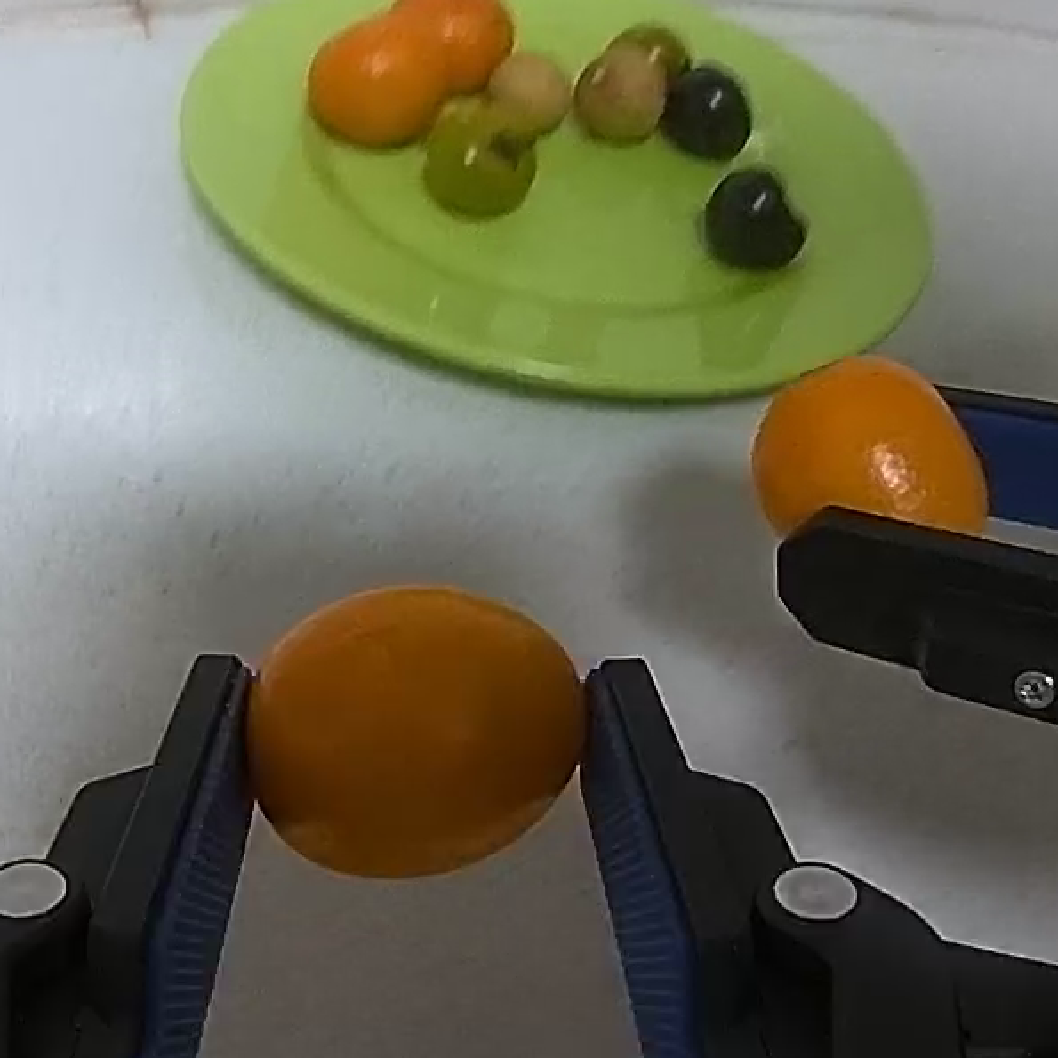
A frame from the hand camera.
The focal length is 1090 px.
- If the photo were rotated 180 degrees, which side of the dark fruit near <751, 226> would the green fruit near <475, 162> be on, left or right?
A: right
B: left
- A
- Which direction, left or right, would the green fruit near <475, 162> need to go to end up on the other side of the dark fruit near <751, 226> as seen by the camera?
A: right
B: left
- A
